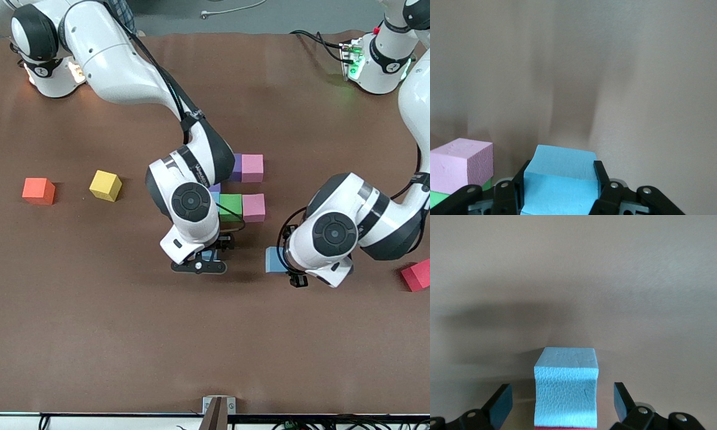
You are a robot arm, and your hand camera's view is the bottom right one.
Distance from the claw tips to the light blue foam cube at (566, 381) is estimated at 1 centimetre.
